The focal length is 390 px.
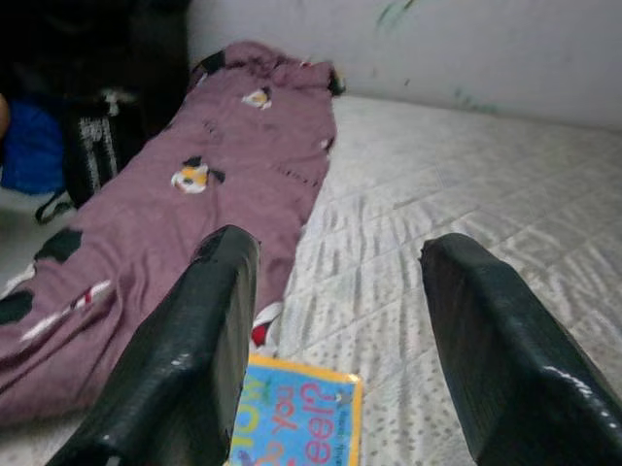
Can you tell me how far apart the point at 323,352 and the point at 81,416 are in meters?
0.288

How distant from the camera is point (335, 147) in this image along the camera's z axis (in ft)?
3.424

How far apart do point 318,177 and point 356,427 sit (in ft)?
1.847

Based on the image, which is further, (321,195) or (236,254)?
(321,195)

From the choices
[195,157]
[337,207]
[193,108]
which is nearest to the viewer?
[337,207]

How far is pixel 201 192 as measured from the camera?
2.562 ft

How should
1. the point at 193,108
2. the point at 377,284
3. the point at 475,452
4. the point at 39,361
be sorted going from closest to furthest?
the point at 475,452 → the point at 39,361 → the point at 377,284 → the point at 193,108

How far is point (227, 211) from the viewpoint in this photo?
0.732m

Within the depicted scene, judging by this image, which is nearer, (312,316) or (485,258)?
(485,258)

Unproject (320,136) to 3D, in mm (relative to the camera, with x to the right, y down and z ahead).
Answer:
(25, -241, 1025)

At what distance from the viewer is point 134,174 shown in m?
0.822

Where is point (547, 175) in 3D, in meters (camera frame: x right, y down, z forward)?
(0.621, -0.141, 1.031)

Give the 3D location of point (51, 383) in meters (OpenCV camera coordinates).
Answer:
(-0.256, 0.153, 0.391)

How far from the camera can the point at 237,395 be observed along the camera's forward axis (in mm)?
79

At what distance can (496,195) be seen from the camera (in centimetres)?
91.5

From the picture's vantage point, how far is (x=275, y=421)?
0.435m

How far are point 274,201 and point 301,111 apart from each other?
0.462 metres

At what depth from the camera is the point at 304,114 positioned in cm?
112.1

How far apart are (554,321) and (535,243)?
32.32 inches

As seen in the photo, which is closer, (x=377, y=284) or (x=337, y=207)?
(x=377, y=284)

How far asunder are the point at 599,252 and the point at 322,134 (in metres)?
0.663

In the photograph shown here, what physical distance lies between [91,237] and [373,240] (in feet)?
1.574

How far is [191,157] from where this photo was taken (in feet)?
2.914
